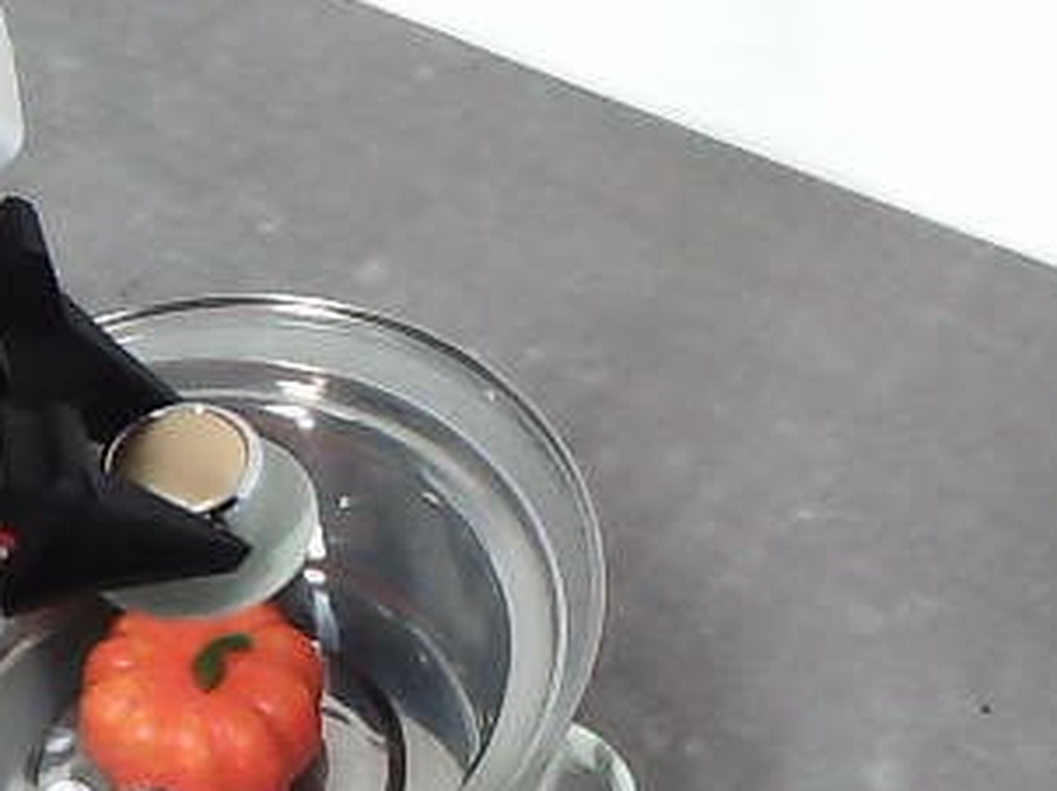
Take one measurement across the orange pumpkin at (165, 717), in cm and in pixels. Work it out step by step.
True size ~ 7.9 cm
Endpoints: (78, 717), (320, 717)
Size in pixels = 320 - 78 = 242 px
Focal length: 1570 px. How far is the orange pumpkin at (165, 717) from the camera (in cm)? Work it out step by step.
Distance = focal length * true size / size in pixels = 1570 * 7.9 / 242 = 51.3 cm
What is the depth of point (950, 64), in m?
0.778
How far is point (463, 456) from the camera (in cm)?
53.4
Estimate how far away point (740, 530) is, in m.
0.699
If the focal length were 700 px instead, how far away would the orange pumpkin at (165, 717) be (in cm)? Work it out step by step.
Distance = focal length * true size / size in pixels = 700 * 7.9 / 242 = 22.9 cm
